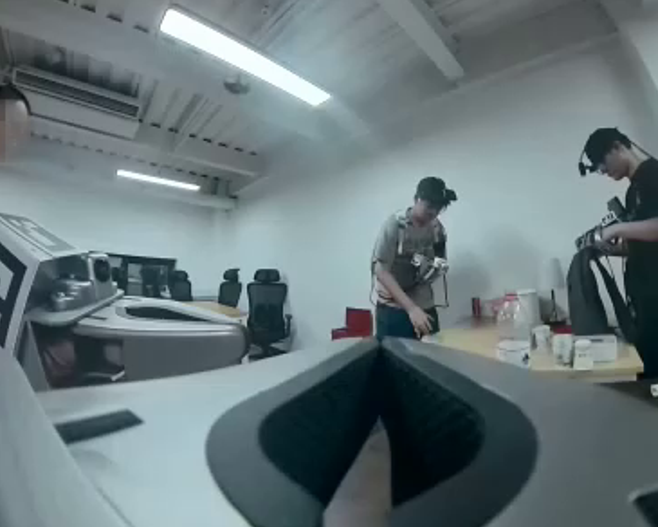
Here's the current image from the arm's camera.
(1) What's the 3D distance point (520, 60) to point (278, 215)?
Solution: approx 3.21 meters
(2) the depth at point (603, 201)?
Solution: Approximately 1.14 meters.
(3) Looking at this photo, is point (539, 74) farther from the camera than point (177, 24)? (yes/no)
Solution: yes
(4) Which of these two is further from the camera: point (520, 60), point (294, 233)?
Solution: point (294, 233)
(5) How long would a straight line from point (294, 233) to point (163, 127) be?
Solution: Best guess: 2.22 meters.
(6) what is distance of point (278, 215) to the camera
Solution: It's 3.63 meters away.
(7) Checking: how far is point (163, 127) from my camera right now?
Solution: That's 3.07 meters.
